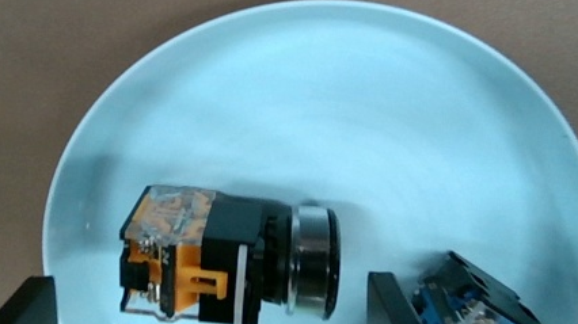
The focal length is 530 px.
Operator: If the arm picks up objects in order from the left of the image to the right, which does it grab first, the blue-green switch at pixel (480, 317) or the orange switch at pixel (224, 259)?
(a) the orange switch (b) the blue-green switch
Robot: a
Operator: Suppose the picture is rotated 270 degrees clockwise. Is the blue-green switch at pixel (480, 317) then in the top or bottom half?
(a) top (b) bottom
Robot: a
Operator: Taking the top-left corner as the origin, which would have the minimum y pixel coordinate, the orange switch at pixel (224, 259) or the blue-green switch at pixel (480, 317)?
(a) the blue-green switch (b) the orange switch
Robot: b
